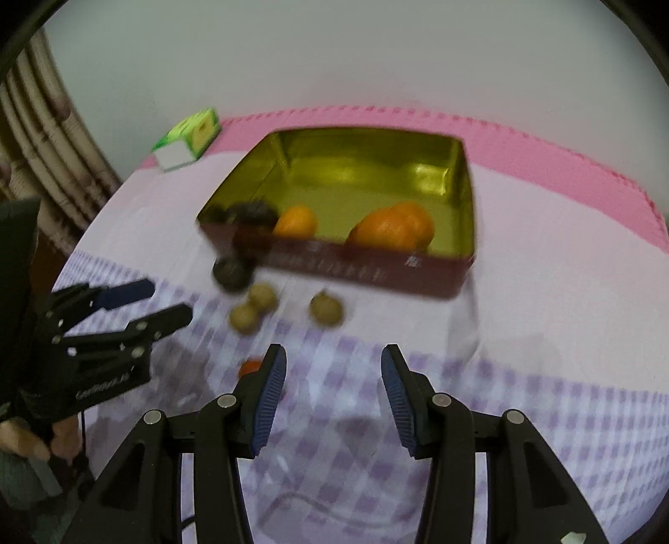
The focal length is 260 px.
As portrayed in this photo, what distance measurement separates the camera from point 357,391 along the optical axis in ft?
0.53

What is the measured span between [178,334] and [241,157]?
28.8 centimetres

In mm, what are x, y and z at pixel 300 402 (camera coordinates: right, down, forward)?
(-23, 90, 162)

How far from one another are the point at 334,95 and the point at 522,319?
0.46 metres

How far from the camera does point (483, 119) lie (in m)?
0.34

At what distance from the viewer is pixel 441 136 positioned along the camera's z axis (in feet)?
0.77

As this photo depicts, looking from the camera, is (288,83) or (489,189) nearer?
(489,189)

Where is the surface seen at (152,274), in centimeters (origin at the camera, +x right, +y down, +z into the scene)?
(-21.6, 0.0, 25.3)

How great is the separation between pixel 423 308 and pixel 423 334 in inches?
0.84

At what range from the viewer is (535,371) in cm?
14.1

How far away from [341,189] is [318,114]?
0.782 ft

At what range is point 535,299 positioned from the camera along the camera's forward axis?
0.564 feet

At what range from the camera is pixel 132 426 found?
155 mm

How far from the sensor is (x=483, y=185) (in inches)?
10.00

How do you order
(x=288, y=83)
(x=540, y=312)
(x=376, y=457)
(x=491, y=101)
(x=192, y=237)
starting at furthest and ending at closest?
(x=288, y=83), (x=491, y=101), (x=192, y=237), (x=540, y=312), (x=376, y=457)

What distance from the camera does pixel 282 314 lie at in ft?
0.66

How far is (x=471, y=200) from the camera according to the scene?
178mm

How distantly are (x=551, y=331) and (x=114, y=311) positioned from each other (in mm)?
460

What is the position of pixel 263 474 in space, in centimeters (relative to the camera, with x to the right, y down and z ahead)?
(-4.9, 13.8, 13.3)

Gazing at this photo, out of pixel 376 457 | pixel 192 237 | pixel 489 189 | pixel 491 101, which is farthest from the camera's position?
pixel 491 101

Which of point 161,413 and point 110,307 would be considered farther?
point 110,307

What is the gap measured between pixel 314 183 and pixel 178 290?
7.57 inches

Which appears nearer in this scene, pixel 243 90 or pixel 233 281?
pixel 233 281
